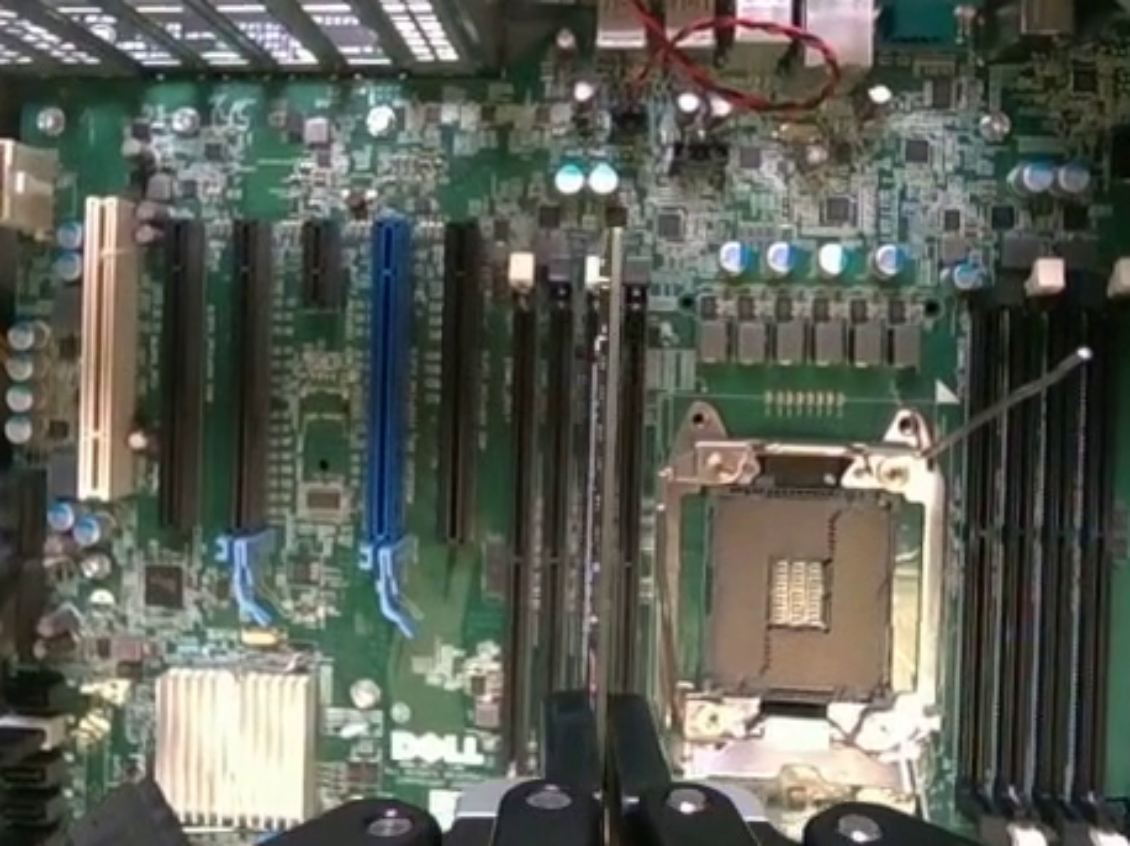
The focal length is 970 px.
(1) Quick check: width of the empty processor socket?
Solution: ~49mm
